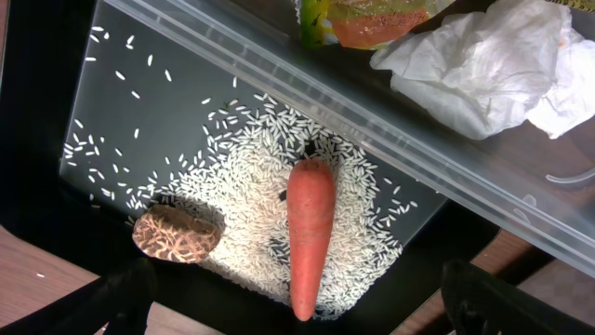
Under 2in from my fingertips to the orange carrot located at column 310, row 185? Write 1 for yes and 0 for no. 0
